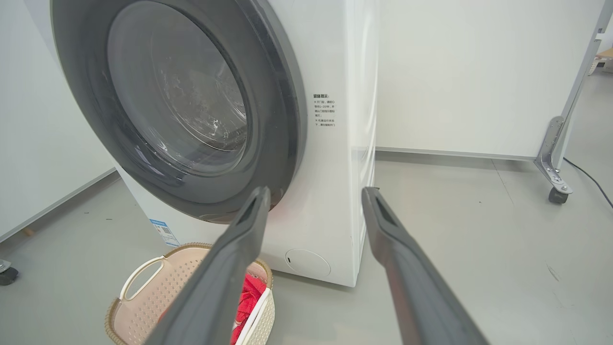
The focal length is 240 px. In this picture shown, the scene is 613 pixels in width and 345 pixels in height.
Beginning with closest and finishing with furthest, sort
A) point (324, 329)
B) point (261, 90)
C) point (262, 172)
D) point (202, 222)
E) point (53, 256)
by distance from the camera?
1. point (261, 90)
2. point (262, 172)
3. point (324, 329)
4. point (202, 222)
5. point (53, 256)

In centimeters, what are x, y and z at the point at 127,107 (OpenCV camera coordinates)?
(-34.0, -12.4, 44.8)

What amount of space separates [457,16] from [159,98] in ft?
2.595

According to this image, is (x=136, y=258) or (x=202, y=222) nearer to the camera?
(x=202, y=222)

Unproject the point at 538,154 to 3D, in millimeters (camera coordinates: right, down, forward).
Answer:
(796, -58, 769)

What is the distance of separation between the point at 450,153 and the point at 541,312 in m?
0.562

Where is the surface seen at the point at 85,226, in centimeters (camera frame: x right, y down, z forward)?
(-82.1, 20.7, 86.0)

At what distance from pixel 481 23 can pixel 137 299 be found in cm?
106.5

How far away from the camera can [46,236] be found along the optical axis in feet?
2.745

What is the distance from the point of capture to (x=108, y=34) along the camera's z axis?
1.201 feet

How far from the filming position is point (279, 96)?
0.927 ft

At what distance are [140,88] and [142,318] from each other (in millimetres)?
448

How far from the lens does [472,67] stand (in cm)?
69.6

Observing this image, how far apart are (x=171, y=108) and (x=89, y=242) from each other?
675 mm

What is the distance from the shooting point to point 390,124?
2.913ft

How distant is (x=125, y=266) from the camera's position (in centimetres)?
67.8

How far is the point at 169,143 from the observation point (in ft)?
1.612

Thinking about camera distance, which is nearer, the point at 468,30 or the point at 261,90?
the point at 261,90

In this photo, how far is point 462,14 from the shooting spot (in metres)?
0.633

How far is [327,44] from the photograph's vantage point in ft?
0.866

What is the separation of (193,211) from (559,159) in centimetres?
111.6

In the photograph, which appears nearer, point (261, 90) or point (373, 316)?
point (261, 90)

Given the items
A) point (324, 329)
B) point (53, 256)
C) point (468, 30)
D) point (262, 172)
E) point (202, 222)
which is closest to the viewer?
point (262, 172)
